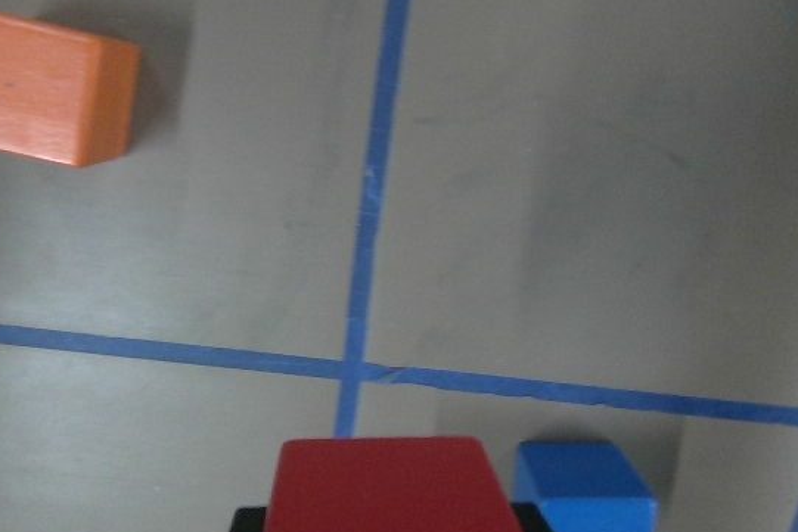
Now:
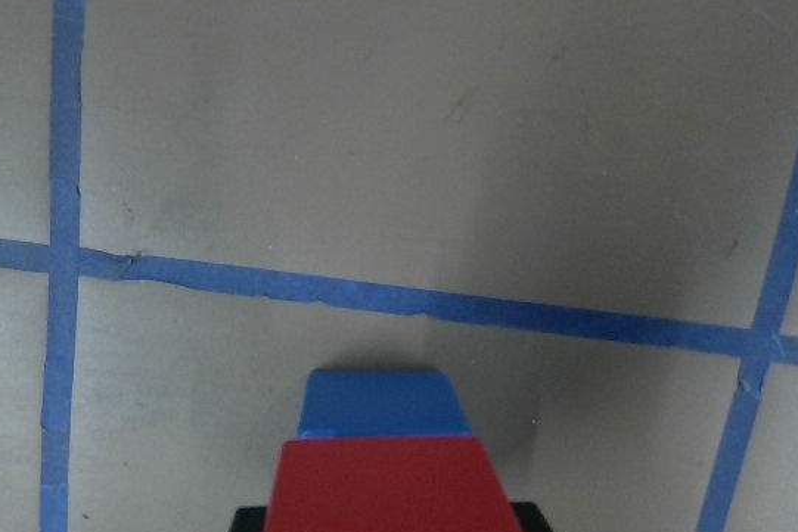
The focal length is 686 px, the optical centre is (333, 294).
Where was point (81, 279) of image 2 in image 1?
[363, 383]
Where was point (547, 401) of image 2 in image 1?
[685, 461]
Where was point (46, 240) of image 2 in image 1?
[340, 358]
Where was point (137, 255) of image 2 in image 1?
[404, 367]
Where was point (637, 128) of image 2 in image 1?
[758, 281]
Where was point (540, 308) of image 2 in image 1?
[684, 400]
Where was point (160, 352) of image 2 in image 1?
[414, 431]
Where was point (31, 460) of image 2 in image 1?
hidden
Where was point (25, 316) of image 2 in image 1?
[322, 408]
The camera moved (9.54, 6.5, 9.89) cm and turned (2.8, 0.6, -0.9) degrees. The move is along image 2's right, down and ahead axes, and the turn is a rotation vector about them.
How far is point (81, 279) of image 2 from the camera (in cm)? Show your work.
In image 1: (363, 383)
Lens distortion: small
Corrected for the turn = (363, 383) rotated by (-2.8, -0.6, 0.9) degrees = (354, 418)
Parallax in x = 354 - 81 = 273 px
Pixels from centre = 354 - 333 = 21 px
Depth = (focal length × move right - pixels from centre × move ahead) / parallax = (686 × 9.54 - 21 × 9.89) / 273 = (6544.44 - 207.69) / 273 = 6336.75 / 273 = 23.2 cm
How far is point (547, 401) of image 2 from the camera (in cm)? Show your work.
In image 1: (685, 461)
Lens distortion: small
Corrected for the turn = (685, 461) rotated by (-2.8, -0.6, 0.9) degrees = (678, 502)
Parallax in x = 678 - 547 = 131 px
Pixels from centre = 678 - 333 = 345 px
Depth = (focal length × move right - pixels from centre × move ahead) / parallax = (686 × 9.54 - 345 × 9.89) / 131 = (6544.44 - 3412.05) / 131 = 3132.39 / 131 = 23.9 cm
